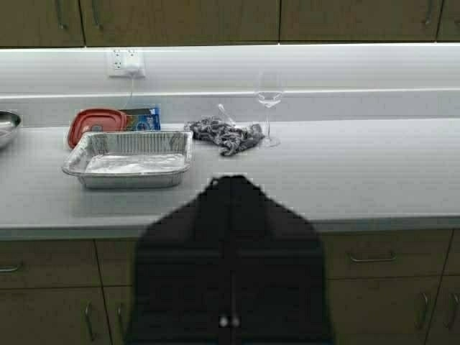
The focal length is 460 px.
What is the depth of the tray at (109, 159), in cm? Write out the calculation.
Actual size ≈ 27.4 cm
Edge pixels: (66, 159), (190, 159)
Apparent size = 190 − 66 = 124 px
Distance from the camera = focal length × actual size / apparent size = 460 × 27.4 / 124 = 101.6 cm
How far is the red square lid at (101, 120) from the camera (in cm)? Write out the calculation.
Actual size ≈ 14.8 cm
Edge pixels: (69, 132), (124, 113)
Apparent size = √((124 − 69)² + (132 − 113)²) = 58 px
Distance from the camera = focal length × actual size / apparent size = 460 × 14.8 / 58 = 117.4 cm
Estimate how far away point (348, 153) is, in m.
1.16
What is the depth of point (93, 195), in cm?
95.7
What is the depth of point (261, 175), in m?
1.05
